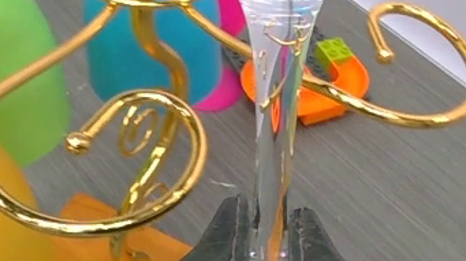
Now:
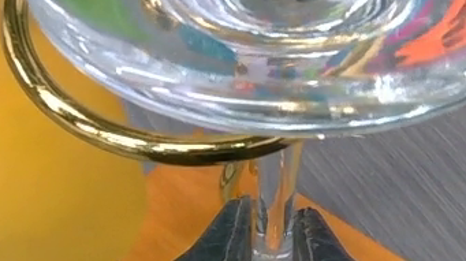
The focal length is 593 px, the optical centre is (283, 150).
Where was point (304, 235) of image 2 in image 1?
on the gripper
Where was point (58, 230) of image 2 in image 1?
out of view
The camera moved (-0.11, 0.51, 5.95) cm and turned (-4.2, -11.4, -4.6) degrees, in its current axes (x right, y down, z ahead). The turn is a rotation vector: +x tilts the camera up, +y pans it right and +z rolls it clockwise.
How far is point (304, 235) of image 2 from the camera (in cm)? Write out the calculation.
Same point in image 1: it moves with the camera, so can't triangulate
Estimated depth ~ 11.7 cm
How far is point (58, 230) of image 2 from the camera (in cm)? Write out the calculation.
Same point in image 1: out of view, so can't triangulate
Estimated depth ~ 19.4 cm
